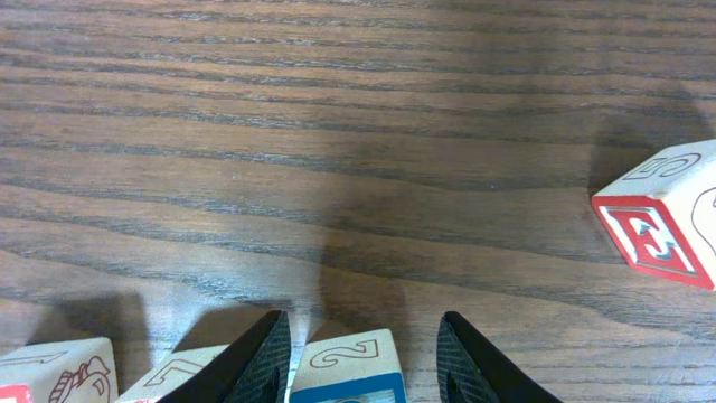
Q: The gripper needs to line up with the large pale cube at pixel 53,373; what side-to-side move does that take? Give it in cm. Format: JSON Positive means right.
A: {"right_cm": -8.2}
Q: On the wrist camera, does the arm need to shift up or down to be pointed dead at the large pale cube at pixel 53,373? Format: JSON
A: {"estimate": "down"}
